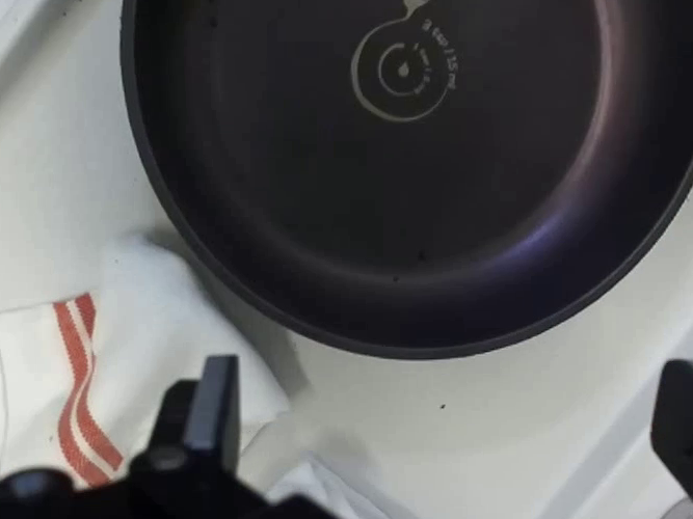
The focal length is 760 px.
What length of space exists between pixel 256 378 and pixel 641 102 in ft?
0.878

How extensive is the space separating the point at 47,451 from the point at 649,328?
14.60 inches

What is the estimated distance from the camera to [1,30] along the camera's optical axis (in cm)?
38.4

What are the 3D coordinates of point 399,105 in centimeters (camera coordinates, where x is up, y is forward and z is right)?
(8.8, 44.6, 3.0)

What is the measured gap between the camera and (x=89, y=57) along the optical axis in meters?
0.415

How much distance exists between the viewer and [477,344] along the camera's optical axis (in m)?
0.418

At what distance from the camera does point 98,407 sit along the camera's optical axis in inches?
15.42

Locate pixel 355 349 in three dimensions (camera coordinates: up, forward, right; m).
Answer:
(-0.048, 0.404, 0.005)

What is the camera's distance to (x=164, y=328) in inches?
15.70

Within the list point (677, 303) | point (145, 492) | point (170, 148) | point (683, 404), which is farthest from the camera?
point (677, 303)

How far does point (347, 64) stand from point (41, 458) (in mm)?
274

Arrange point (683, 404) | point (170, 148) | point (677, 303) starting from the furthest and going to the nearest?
point (677, 303) → point (170, 148) → point (683, 404)

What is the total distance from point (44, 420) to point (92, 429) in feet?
0.129

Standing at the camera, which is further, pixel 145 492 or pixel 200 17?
pixel 200 17

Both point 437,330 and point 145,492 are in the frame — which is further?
point 437,330

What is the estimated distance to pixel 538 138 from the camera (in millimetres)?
461

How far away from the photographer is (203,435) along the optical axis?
12.0cm

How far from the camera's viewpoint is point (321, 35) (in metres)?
0.434

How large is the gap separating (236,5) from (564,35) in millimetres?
188

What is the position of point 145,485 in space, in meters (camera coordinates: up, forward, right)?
(-0.032, 0.106, -0.029)

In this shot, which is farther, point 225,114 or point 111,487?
point 225,114

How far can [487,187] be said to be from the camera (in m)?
0.462

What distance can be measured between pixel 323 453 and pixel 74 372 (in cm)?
15.9
